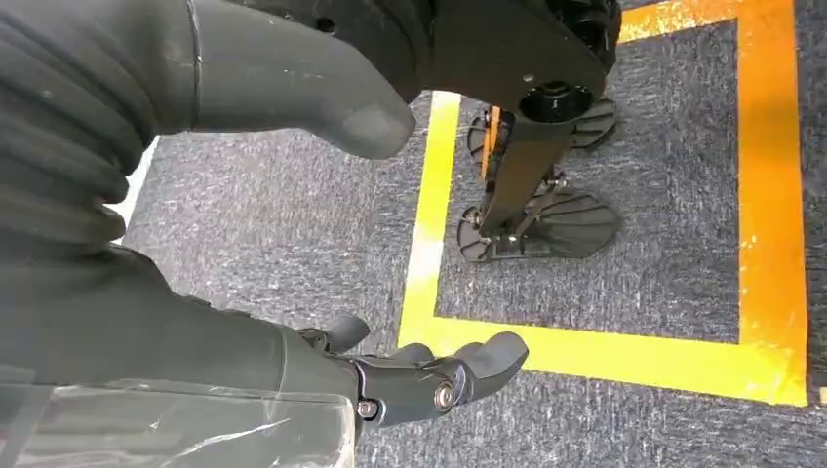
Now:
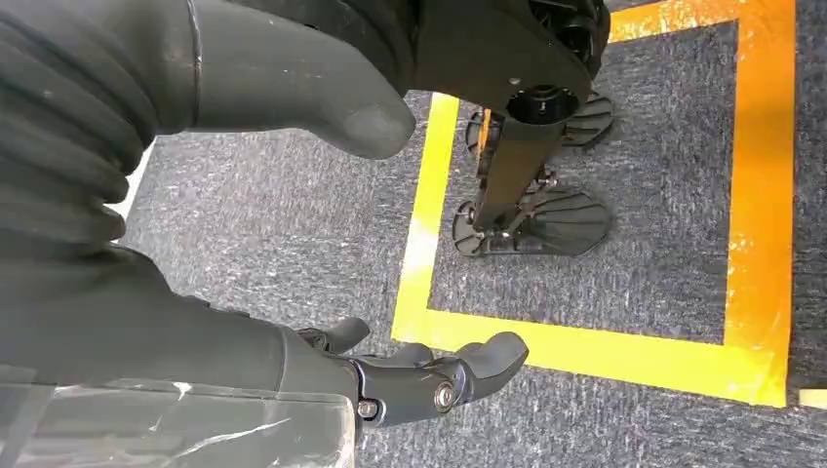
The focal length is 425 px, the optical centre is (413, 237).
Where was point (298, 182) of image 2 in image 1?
[299, 193]
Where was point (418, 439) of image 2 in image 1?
[429, 450]
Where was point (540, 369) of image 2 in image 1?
[552, 374]
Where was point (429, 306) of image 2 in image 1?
[436, 314]
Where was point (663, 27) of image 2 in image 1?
[662, 28]
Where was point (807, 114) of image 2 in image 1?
[811, 109]
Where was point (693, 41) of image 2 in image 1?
[693, 41]
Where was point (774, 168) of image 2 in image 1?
[780, 164]
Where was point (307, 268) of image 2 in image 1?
[310, 279]
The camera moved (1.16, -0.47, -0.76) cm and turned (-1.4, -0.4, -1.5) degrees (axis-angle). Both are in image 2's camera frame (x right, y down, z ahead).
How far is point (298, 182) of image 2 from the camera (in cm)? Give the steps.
In image 1: (299, 193)
Lens distortion: small
Without the rotation = (299, 193) rotated by (1.4, 0.4, 1.5) degrees = (303, 180)
Parallax in x = 303 − 298 = 5 px, too small to triangulate
Estimated depth ≈ 86.1 cm
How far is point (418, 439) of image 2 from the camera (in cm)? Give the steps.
In image 1: (429, 450)
Lens distortion: small
Without the rotation = (429, 450) rotated by (1.4, 0.4, 1.5) degrees = (426, 438)
Parallax in x = 426 − 418 = 8 px, too small to triangulate
Estimated depth ≈ 60.9 cm
